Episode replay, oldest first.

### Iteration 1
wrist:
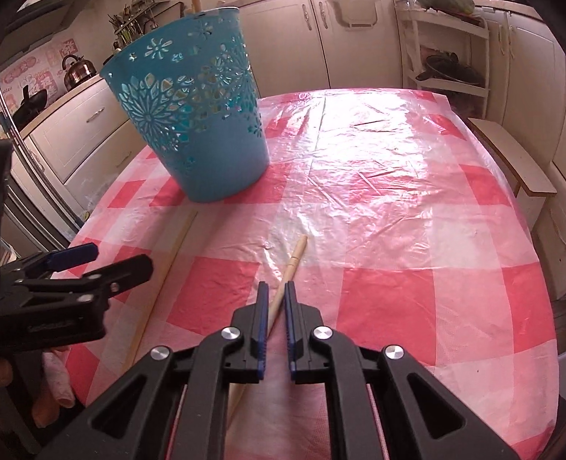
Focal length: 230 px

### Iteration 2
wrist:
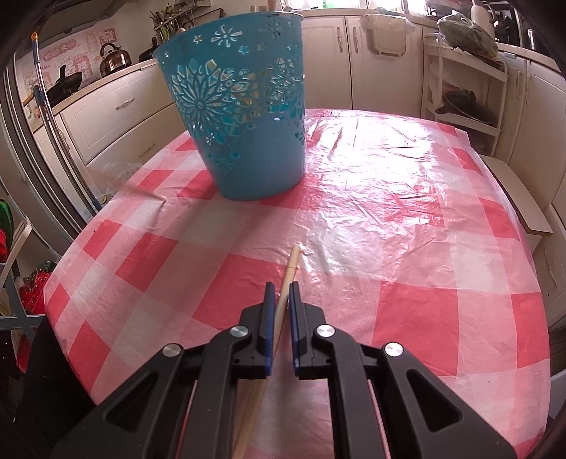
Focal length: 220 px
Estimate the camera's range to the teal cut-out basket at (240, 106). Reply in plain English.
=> It's about 5.0 inches away.
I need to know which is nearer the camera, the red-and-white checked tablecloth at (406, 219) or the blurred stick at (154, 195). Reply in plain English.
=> The red-and-white checked tablecloth, by the look of it.
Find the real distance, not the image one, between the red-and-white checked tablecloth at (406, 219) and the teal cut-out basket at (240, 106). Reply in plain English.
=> About 5.9 inches.
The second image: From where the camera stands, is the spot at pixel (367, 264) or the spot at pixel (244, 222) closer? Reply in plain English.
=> The spot at pixel (367, 264) is closest.
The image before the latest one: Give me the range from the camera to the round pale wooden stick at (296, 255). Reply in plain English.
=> It's 5.7 inches away.
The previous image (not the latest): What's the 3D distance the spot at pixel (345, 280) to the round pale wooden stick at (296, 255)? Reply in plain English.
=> approx 1.4 inches
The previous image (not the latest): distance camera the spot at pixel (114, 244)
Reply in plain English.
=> It's about 8.0 inches away.
